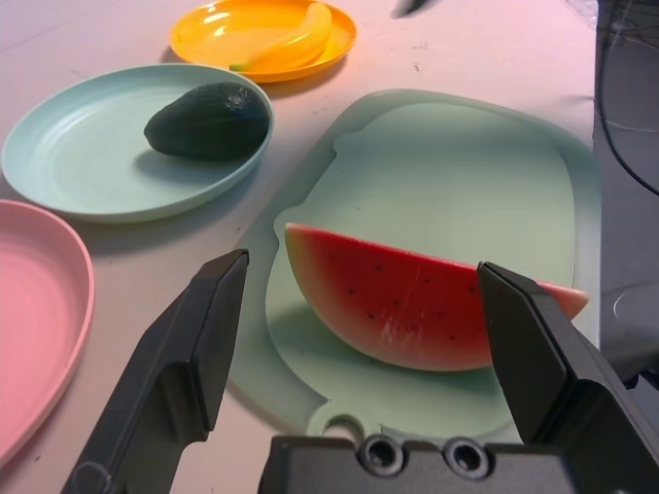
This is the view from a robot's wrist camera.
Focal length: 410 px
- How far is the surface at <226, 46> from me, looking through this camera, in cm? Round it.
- 44cm
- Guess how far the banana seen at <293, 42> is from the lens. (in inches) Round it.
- 16in
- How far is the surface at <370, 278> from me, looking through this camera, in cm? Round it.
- 18cm
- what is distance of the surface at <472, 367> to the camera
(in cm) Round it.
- 19cm
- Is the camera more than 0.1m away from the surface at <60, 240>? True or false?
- True
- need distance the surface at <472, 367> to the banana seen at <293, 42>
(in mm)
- 350mm
